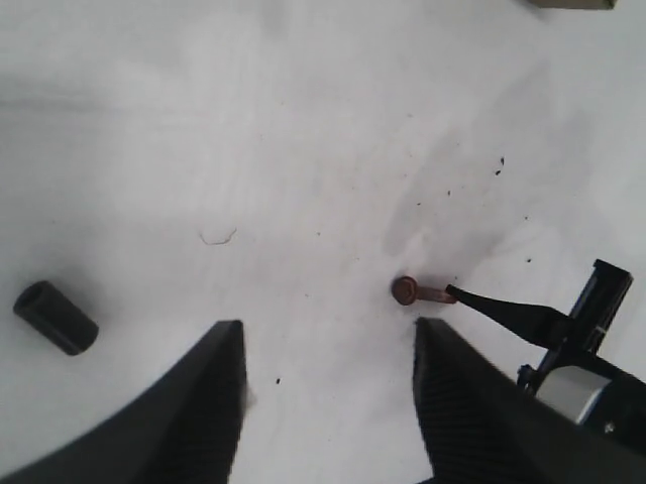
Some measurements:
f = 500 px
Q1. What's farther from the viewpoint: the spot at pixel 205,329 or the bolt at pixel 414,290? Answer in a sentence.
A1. That's the bolt at pixel 414,290.

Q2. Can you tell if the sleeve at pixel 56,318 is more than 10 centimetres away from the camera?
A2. yes

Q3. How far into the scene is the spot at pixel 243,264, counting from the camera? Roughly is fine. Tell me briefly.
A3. Roughly 29 centimetres from the viewpoint.

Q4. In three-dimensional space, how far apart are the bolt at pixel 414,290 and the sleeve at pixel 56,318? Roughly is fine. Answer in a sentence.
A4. The distance is about 23 centimetres.

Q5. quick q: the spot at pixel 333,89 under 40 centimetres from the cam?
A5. yes

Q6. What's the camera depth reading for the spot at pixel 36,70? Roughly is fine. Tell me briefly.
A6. 20 centimetres.

